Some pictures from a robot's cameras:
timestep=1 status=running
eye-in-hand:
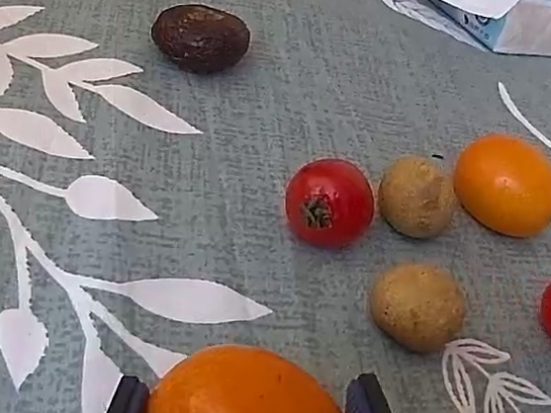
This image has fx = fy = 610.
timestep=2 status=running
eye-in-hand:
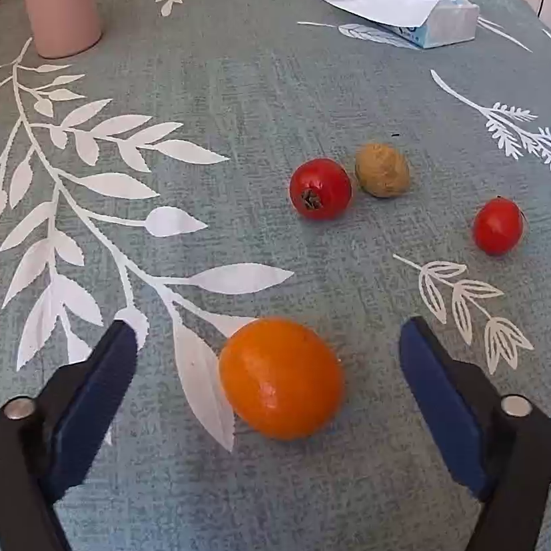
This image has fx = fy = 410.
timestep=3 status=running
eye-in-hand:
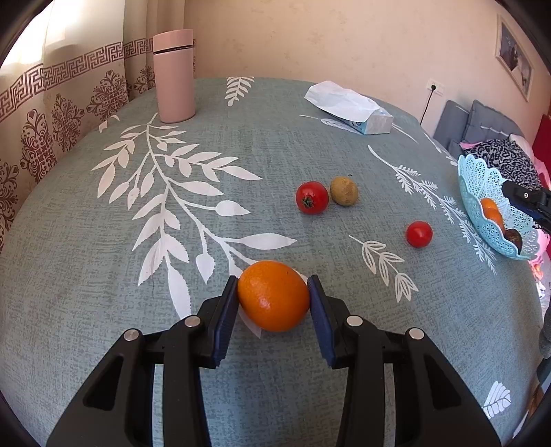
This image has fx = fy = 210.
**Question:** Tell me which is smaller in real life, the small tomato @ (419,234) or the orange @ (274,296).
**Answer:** small tomato

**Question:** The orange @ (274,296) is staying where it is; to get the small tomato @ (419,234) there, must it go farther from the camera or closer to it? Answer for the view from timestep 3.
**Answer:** closer

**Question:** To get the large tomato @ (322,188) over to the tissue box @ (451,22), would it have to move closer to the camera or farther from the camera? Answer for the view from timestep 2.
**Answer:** farther

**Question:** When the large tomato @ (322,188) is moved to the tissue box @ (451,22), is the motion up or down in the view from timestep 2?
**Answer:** up

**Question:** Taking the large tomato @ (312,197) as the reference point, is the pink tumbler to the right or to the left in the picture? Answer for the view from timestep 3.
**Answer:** left

